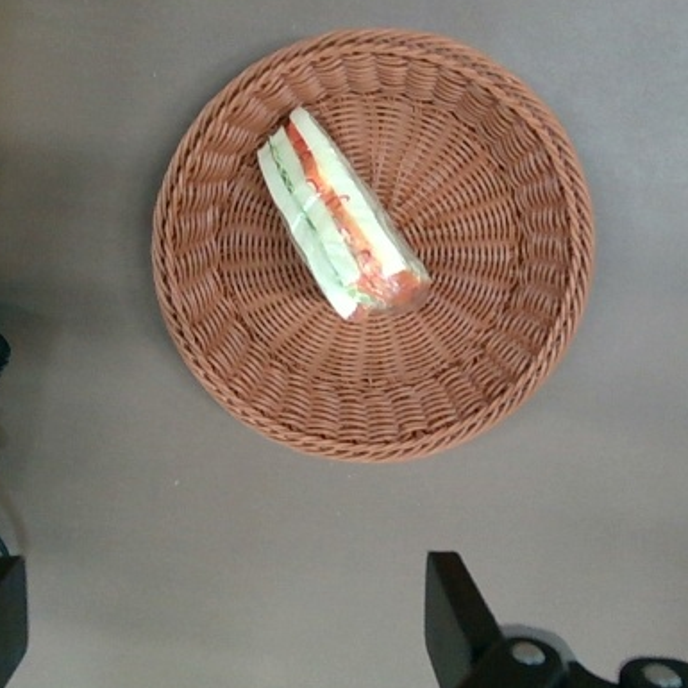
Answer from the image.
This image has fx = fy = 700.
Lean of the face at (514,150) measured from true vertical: 27°
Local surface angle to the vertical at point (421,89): 29°
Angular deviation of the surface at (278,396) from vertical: 36°
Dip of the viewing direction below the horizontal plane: 72°
